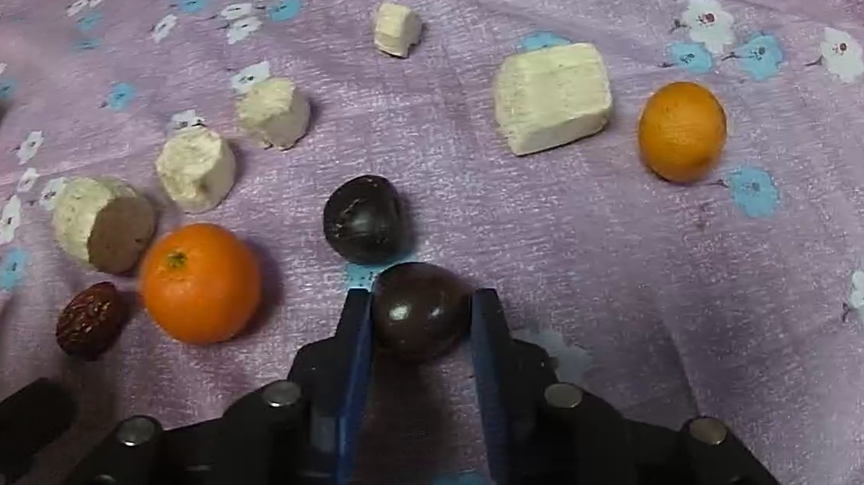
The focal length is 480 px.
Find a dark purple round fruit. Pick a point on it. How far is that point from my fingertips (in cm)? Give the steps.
Where the fingertips would meet: at (421, 317), depth ≈ 12.9 cm
Dark purple round fruit: at (420, 310), depth ≈ 10.7 cm
Forward = object depth - fingertip depth = 10.7 - 12.9 = -2.2 cm
Right of the fingertips ≈ -0.1 cm
Down from the fingertips ≈ -0.8 cm
Distance = √(forward² + right² + down²) = √((-2.2)² + (-0.1)² + (-0.8)²) = 2.3 cm
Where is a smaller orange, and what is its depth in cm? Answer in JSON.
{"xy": [683, 128], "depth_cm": 12.2}
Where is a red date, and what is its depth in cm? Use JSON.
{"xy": [89, 318], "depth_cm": 11.8}
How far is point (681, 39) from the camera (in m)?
0.171
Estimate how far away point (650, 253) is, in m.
0.125
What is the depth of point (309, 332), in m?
0.123
